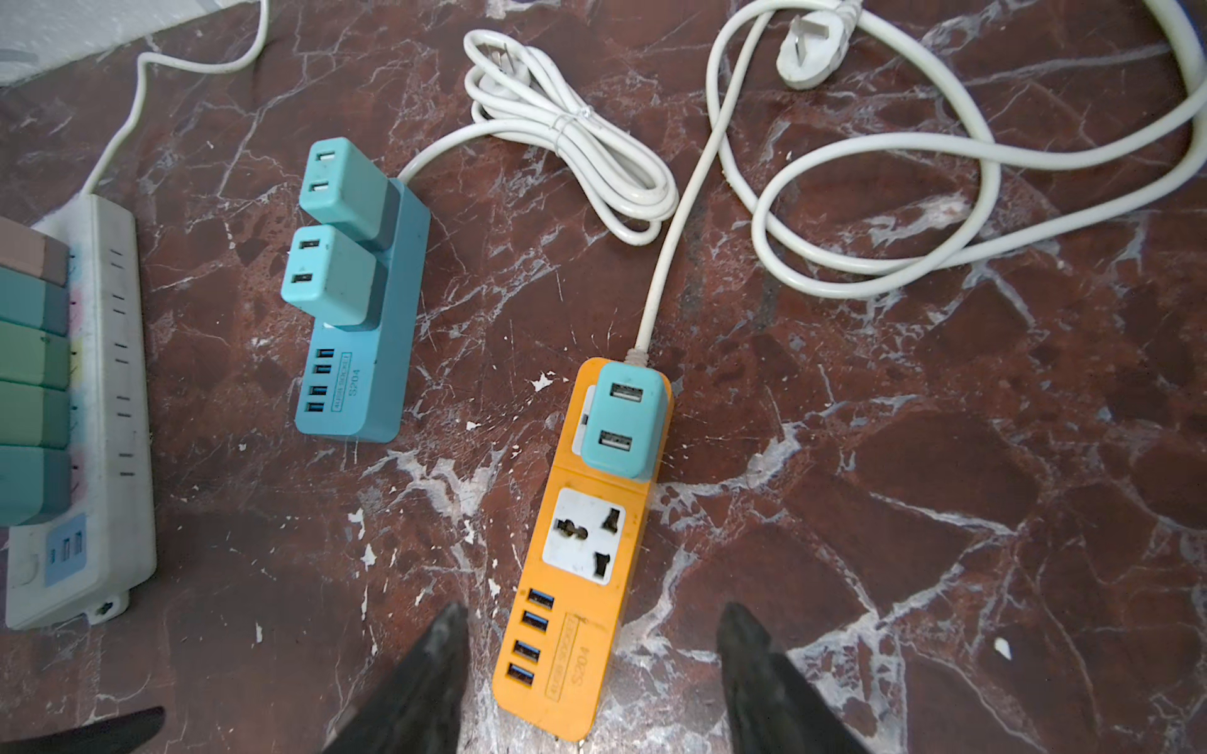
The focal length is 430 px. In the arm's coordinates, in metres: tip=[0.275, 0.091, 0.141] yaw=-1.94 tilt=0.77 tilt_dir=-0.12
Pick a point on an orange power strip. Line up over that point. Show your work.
Orange power strip: pixel (581, 556)
Where the gripper would land: (650, 559)
Offset right in the image ≈ -0.029 m
Offset up in the image ≈ 0.003 m
Image right, in the arm's axes = (cos(yaw), sin(yaw)) = (cos(-1.94), sin(-1.94)) = (-0.361, -0.933)
Image up, in the arm's axes = (-sin(yaw), cos(yaw)) = (0.933, -0.361)
Move = offset right * image right + offset up * image up = -0.029 * (-0.361, -0.933) + 0.003 * (0.933, -0.361) = (0.013, 0.026) m
Goal = tip + move = (0.275, 0.091) + (0.013, 0.026) = (0.288, 0.117) m
Distance to move = sqrt(0.013^2 + 0.026^2) = 0.029 m
Lined up to begin with (within 0.02 m)? 0.029 >= 0.02, so no
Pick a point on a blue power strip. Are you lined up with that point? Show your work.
Blue power strip: pixel (375, 377)
Where the gripper would land: (650, 559)
Offset right in the image ≈ -0.156 m
Offset up in the image ≈ 0.091 m
Image right, in the arm's axes = (cos(yaw), sin(yaw)) = (cos(-1.94), sin(-1.94)) = (-0.361, -0.933)
Image up, in the arm's axes = (-sin(yaw), cos(yaw)) = (0.933, -0.361)
Move = offset right * image right + offset up * image up = -0.156 * (-0.361, -0.933) + 0.091 * (0.933, -0.361) = (0.141, 0.113) m
Goal = tip + move = (0.275, 0.091) + (0.141, 0.113) = (0.416, 0.204) m
Distance to move = sqrt(0.141^2 + 0.113^2) = 0.181 m
Lined up (within 0.02 m)? 0.181 >= 0.02, so no
